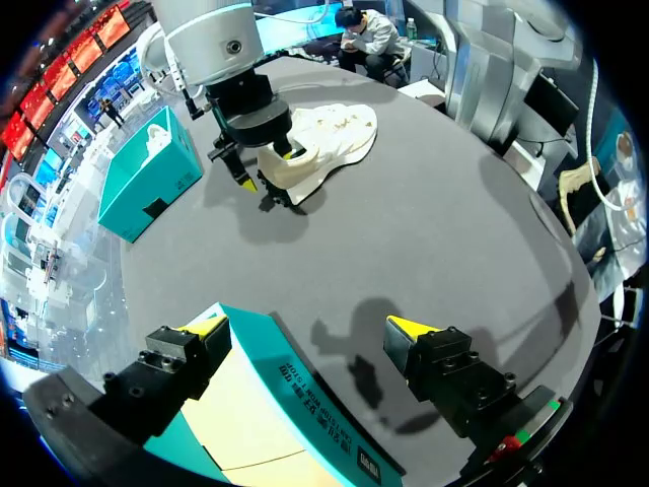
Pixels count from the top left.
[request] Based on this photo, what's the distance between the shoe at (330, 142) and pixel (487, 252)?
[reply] 336 millimetres.
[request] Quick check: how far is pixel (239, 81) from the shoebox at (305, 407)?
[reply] 353 millimetres.
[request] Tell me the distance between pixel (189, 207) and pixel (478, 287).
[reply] 614 millimetres.
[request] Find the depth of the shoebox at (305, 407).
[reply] 176 millimetres.
